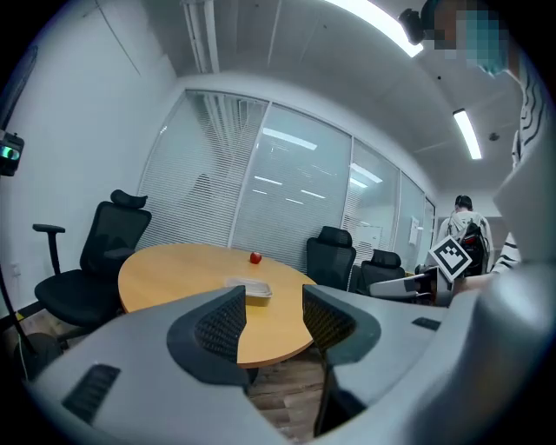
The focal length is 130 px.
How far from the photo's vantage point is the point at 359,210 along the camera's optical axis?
1.547 metres

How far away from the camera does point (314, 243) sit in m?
1.328

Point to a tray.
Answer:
(253, 294)

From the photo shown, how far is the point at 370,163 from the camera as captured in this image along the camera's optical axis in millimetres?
1612

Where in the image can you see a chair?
[95,260]

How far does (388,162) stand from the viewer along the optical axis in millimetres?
1719

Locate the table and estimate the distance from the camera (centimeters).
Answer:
[165,273], 43.3 centimeters

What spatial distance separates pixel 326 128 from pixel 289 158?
74.8cm

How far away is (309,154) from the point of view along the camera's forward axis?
1391 mm

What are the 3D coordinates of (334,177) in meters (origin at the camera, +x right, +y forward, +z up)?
(0.683, 1.461, 0.532)

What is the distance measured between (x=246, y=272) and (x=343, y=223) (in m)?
1.266

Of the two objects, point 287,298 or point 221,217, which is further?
point 221,217

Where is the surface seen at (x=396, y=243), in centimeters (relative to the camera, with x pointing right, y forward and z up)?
(199.1, 175.1, -36.8)

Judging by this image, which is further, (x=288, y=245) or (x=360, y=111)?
(x=360, y=111)

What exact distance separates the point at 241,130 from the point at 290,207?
100.4 centimetres

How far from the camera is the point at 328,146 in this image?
1449 mm

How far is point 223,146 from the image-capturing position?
1.204m

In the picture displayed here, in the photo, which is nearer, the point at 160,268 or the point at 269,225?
the point at 160,268

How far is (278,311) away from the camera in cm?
42.8

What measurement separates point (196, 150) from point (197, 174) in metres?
0.271
